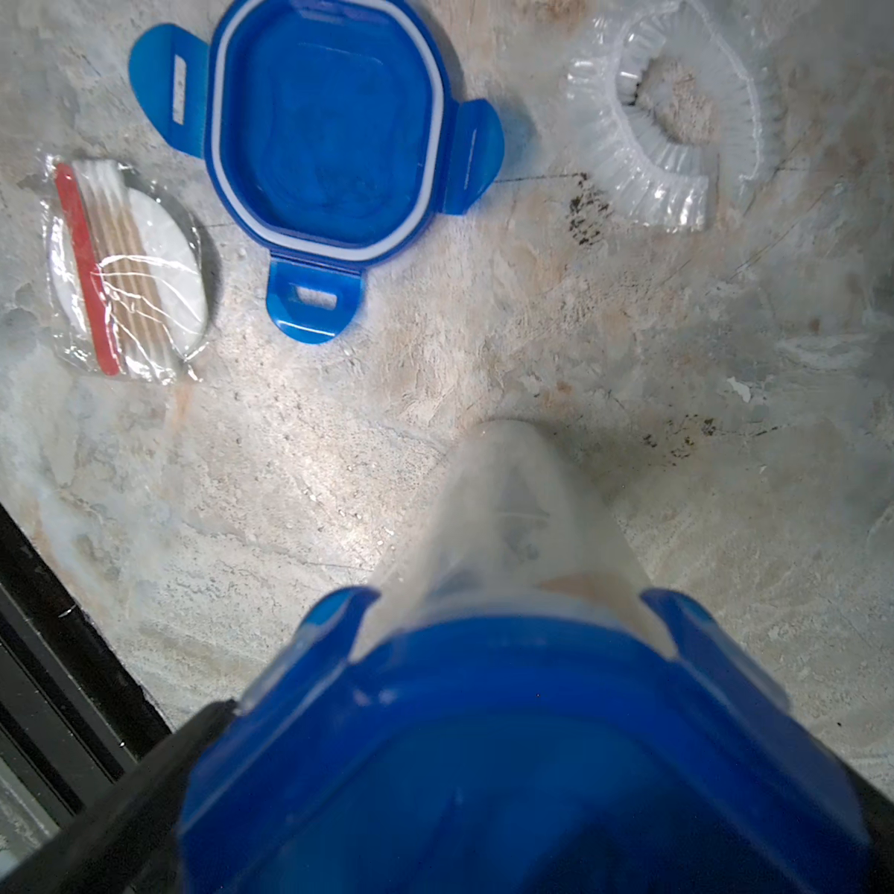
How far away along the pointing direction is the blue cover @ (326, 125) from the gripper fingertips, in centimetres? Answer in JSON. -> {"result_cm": 13.8}
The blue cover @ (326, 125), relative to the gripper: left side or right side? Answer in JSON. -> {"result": "left"}
